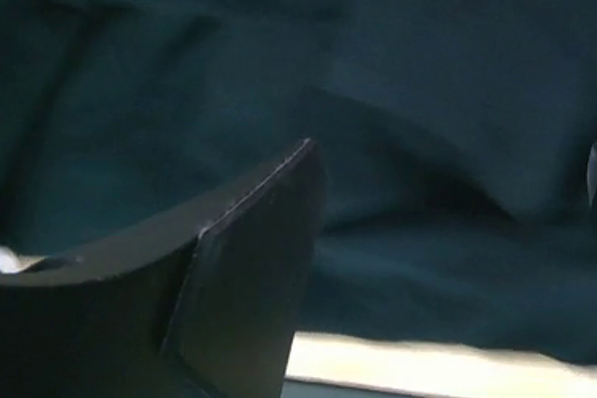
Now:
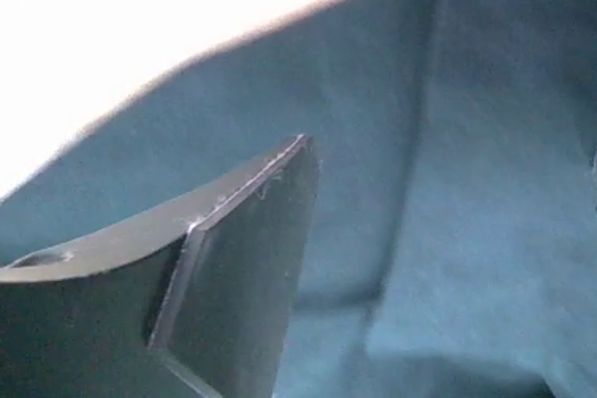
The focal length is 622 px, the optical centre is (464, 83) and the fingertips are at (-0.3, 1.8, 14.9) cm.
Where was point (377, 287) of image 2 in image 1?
[333, 11]
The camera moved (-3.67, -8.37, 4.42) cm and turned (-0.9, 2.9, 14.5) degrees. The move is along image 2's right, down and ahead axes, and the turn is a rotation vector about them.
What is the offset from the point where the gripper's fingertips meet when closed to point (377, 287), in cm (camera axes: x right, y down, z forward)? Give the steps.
Same point in image 1: (333, 11)
Lens distortion: small
Corrected for the turn = (333, 11) rotated by (0.9, -2.9, -14.5) degrees = (284, 40)
Disparity in y = 40 - 287 = -247 px
Pixels from centre = 40 - 83 = -43 px
Depth = (focal length * move down - pixels from centre * move ahead) / disparity = (622 * (-8.37) - (-43) * 4.42) / (-247) = (-5206.14 - (-190.06)) / (-247) = -5016.08 / (-247) = 20.3 cm
Right of the camera = (x - centre x) * depth / focal length = (377 - 464) * 20.3 / 622 = -2.8 cm
Down from the camera = (y - centre y) * depth / focal length = (287 - 83) * 20.3 / 622 = 6.7 cm
From the fingertips = (right, down, depth) - fingertips = (-2.8, 6.7, 20.3) - (-0.3, 1.8, 14.9) = (-2.5, 4.9, 5.4) cm
Between the fingers? no
